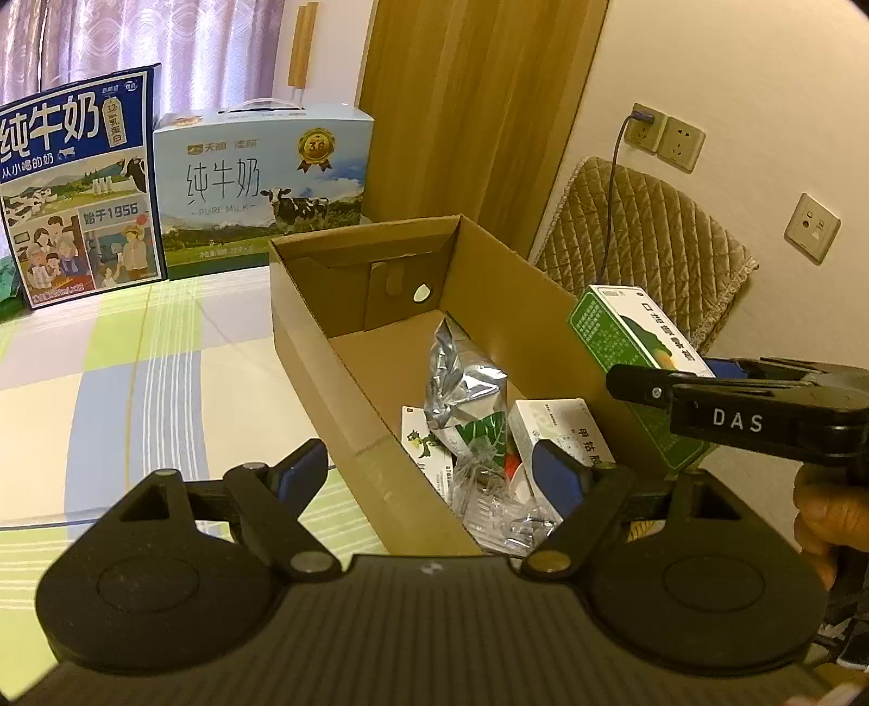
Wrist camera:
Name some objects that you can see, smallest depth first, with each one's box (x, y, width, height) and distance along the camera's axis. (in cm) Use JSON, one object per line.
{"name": "silver foil bag", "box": [424, 316, 83, 161], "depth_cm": 30.8}
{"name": "blue milk carton box", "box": [154, 104, 219, 175], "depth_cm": 41.0}
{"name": "open cardboard box", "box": [270, 216, 395, 339], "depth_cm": 42.3}
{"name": "white wall socket", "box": [658, 118, 48, 55], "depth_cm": 58.1}
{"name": "brown quilted chair", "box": [535, 157, 224, 196], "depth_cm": 62.5}
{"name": "white wall socket", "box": [625, 104, 43, 49], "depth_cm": 63.9}

